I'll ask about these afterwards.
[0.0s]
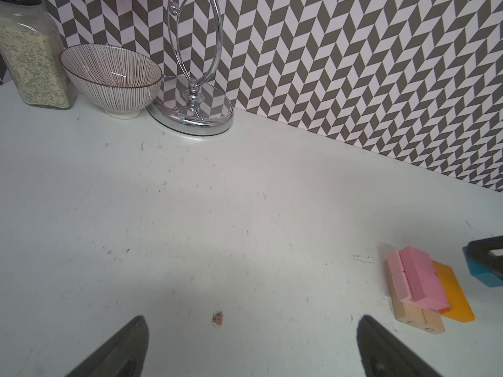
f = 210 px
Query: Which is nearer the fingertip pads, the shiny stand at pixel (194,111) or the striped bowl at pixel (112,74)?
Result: The shiny stand
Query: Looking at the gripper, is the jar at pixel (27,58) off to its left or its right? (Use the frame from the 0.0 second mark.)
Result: Left
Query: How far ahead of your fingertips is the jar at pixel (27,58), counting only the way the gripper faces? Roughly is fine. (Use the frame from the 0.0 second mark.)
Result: 224 mm
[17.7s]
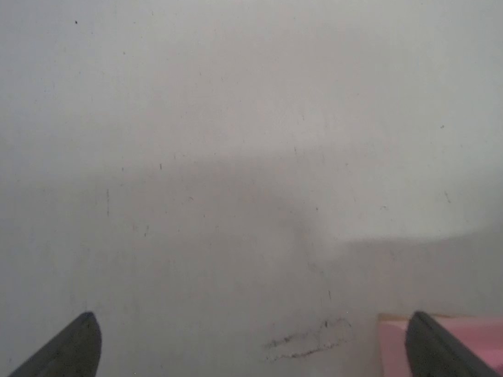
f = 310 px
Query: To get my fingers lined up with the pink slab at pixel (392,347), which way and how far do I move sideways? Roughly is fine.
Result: 56 mm to the right
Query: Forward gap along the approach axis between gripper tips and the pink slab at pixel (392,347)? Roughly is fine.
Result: 12 mm
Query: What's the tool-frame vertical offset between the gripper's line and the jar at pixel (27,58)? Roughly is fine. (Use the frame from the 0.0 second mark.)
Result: 118 mm up
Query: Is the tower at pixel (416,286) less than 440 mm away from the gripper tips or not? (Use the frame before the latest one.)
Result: Yes
